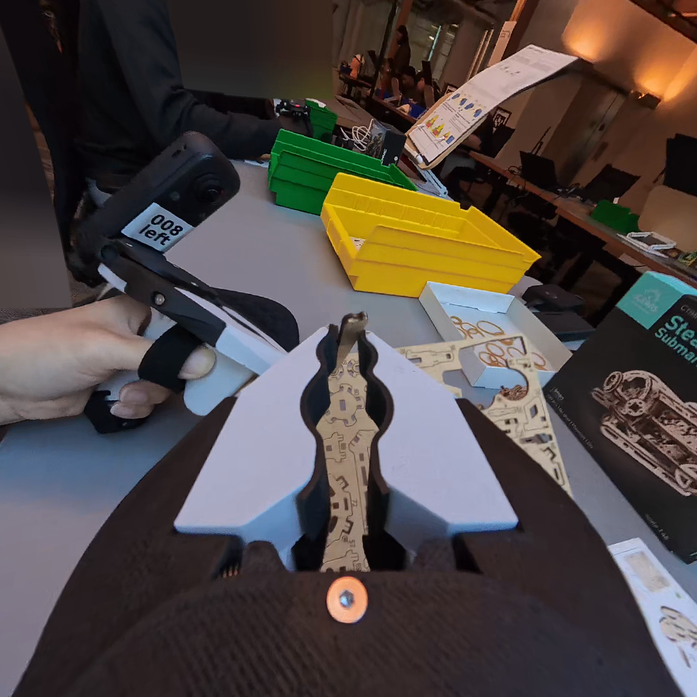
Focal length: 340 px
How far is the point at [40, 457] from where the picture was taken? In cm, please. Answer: 22 cm or so.
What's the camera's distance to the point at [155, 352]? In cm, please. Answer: Estimated at 19 cm.
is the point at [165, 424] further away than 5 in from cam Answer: Yes
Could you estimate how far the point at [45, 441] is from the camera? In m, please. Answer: 0.22 m from the camera.
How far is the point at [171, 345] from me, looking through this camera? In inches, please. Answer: It's about 8 in away.
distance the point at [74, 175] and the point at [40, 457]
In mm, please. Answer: Best guess: 1057 mm.
